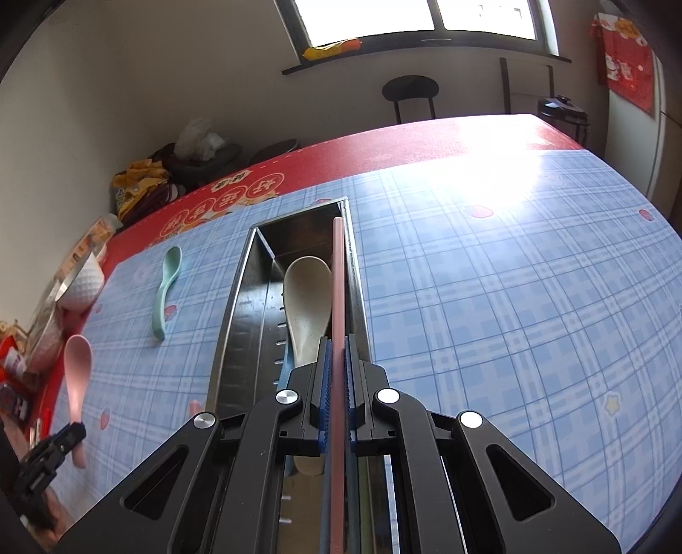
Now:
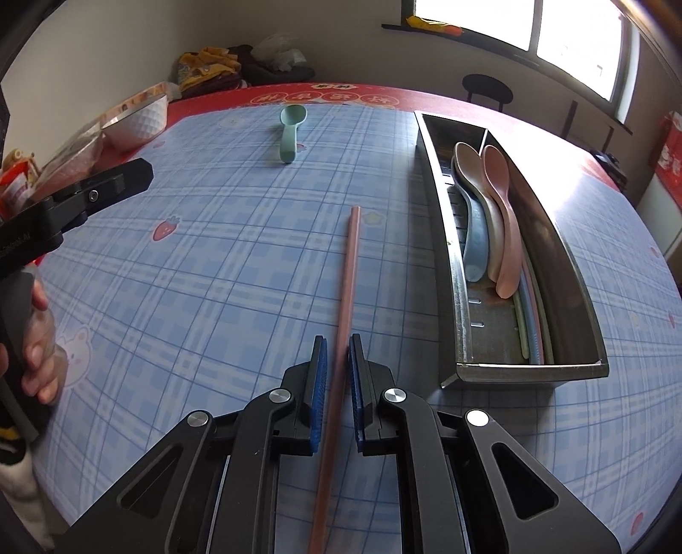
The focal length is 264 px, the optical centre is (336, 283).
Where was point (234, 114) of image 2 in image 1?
[144, 259]
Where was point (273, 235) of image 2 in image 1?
[152, 432]
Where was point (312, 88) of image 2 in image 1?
[211, 191]
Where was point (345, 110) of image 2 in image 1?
[223, 225]
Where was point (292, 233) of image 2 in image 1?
[160, 431]
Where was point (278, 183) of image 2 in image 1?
[154, 371]
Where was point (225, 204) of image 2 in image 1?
[129, 397]
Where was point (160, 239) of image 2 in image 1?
[104, 429]
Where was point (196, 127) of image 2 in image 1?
[120, 283]
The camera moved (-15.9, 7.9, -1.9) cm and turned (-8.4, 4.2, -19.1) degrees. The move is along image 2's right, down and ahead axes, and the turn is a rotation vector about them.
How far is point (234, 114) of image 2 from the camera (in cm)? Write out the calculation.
Match in image 1: (144, 259)
Lens distortion: too large to triangulate
Estimated depth ≈ 36.4 cm
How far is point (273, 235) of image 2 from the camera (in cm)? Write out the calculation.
Match in image 1: (152, 432)
Lens distortion: too large to triangulate
Estimated depth ≈ 17.9 cm
